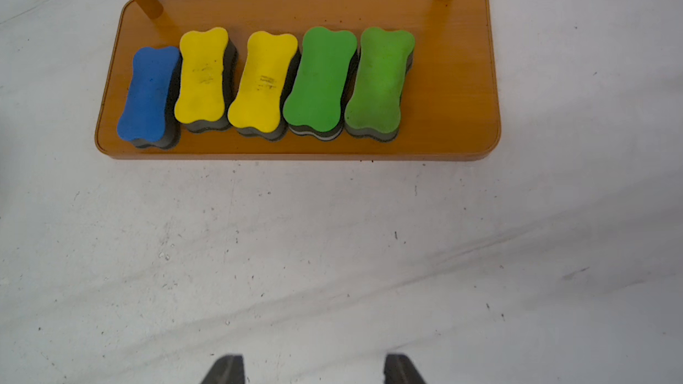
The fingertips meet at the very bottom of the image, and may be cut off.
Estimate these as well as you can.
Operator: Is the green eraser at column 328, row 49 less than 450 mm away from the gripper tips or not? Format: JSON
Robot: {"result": true}
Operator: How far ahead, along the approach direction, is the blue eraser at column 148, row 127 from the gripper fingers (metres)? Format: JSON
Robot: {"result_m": 0.183}
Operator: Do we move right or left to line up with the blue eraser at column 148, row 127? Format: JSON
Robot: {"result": "left"}
